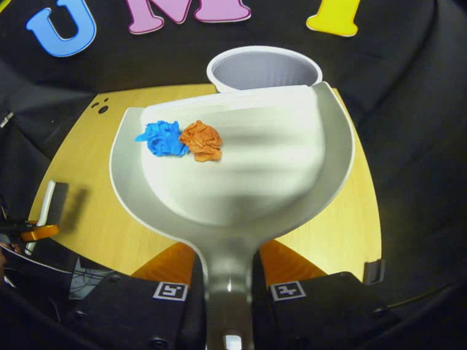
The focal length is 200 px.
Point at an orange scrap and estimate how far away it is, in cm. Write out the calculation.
Position in the image: (200, 136)
Endpoints: (192, 152), (217, 132)
Size in the image = √((217 − 192)² + (152 − 132)²) = 32 px
Physical size ≈ 2.9 cm
Distance = focal length × physical size ÷ size in the image = 200 × 2.9 ÷ 32 = 18.1 cm
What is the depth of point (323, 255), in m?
0.270
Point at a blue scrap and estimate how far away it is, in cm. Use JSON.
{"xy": [162, 133], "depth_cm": 17.9}
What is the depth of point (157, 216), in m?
0.132
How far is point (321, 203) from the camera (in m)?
0.112
